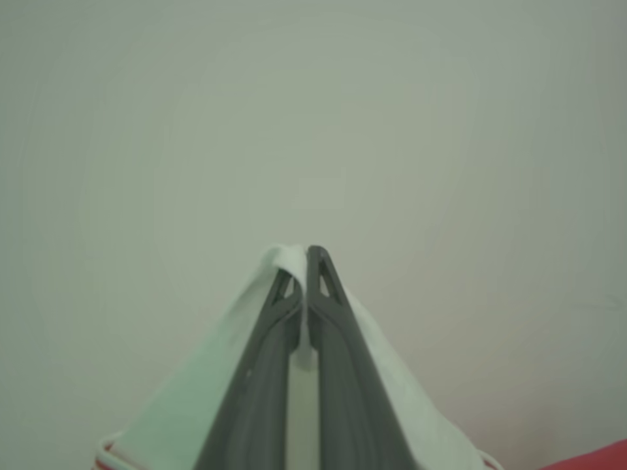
* **sensor-to-pixel [33, 181] distance (inches):** 11.7
* **sensor-to-pale wall near [142, 131] distance (inches):** 12.8
* **sensor-to-pixel [405, 23] distance (inches):** 16.4
* **sensor-to-pixel [427, 49] distance (inches):** 16.7
* **sensor-to-pixel [390, 116] distance (inches):** 16.1
* **sensor-to-pixel [273, 57] distance (inches):** 14.3
* **pixel [151, 228] camera depth (inches):** 12.8
